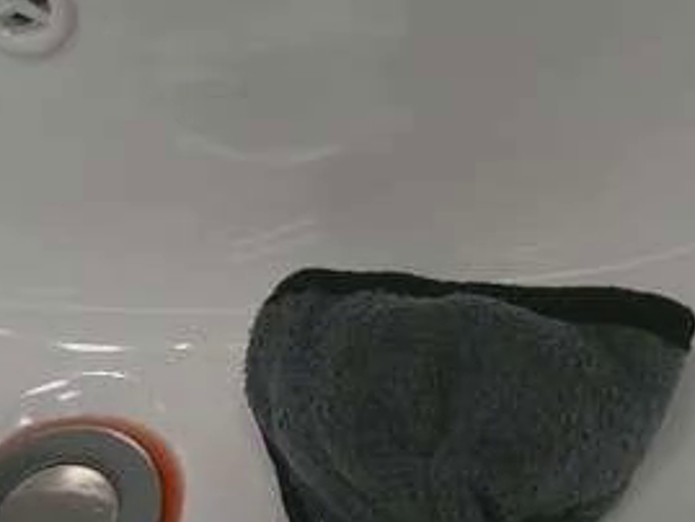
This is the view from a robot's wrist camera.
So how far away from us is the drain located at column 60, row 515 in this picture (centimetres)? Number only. 28.2
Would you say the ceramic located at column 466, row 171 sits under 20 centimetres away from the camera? No
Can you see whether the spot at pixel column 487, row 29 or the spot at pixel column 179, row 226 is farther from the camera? spot at pixel column 179, row 226
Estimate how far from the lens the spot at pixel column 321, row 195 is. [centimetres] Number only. 27.7
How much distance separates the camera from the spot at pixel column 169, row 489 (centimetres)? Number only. 28.1
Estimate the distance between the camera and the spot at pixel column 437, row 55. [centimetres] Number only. 24.3
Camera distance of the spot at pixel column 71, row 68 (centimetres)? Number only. 26.6
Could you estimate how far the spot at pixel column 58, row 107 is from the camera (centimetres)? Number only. 27.4
